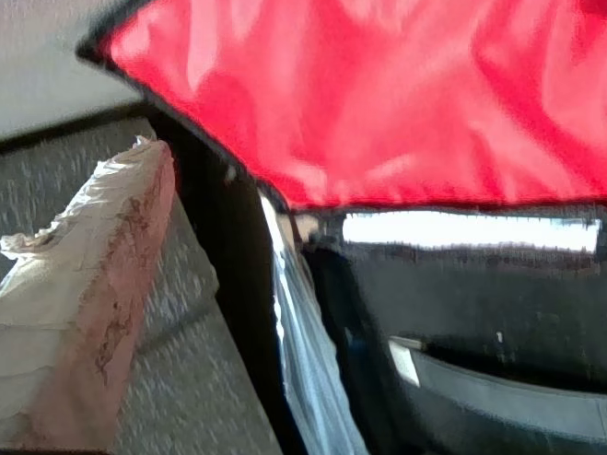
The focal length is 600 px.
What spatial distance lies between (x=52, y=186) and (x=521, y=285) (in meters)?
0.53

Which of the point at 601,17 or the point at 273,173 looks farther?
the point at 273,173

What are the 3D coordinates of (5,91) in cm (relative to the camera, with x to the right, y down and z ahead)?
(-19.4, -8.9, 39.7)

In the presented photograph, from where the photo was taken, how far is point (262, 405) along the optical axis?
81.5cm

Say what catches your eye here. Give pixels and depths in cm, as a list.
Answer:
- case (498, 302): 32.0 cm
- lid (452, 37): 23.8 cm

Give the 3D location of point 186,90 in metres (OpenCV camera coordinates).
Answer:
(-0.067, -0.079, 0.345)

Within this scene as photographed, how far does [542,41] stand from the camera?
21.7 centimetres

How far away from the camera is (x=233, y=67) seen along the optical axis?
310 mm

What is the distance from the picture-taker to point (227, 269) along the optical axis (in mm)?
798

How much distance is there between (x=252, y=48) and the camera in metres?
0.29

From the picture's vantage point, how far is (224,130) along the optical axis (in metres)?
0.37

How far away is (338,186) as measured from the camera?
0.38 meters

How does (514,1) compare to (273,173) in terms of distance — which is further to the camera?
(273,173)

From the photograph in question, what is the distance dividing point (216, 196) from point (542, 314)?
1.824 ft

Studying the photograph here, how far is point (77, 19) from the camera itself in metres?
0.30

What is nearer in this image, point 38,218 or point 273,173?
point 273,173

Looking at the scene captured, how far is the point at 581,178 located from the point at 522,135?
0.03 m

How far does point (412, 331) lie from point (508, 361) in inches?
3.06
